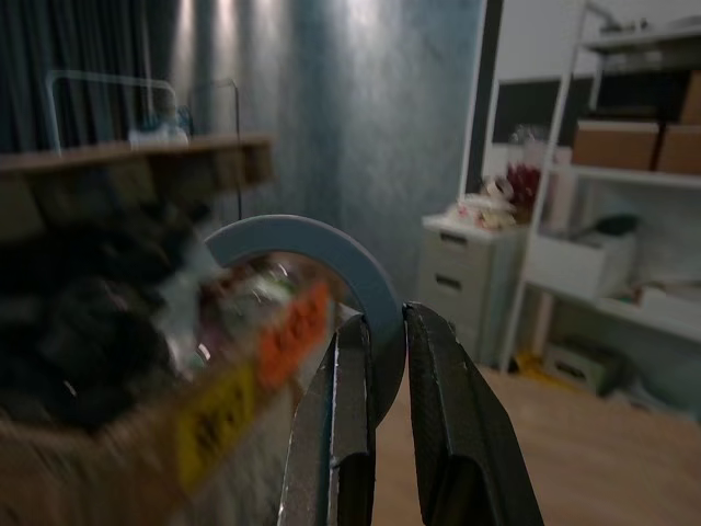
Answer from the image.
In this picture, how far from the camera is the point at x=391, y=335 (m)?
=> 0.102
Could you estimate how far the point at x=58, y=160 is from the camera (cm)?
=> 31.6
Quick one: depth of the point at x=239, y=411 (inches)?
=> 10.7
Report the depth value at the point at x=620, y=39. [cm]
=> 114.4
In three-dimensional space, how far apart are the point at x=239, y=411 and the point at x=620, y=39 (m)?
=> 1.342
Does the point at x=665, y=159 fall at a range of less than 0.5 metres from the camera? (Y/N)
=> N.
